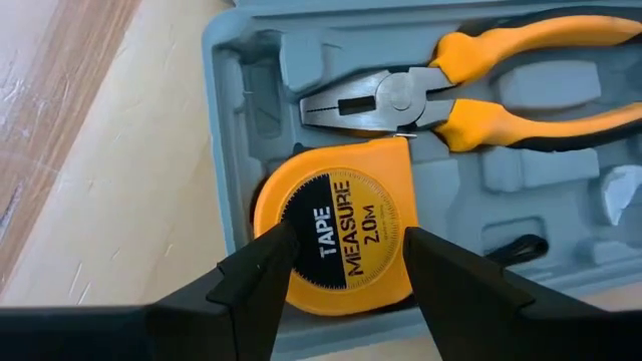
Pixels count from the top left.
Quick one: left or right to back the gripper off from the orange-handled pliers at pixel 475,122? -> left
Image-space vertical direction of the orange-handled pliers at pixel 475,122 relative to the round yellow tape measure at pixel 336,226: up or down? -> up
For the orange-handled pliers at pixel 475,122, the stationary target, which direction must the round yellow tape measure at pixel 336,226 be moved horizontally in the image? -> right
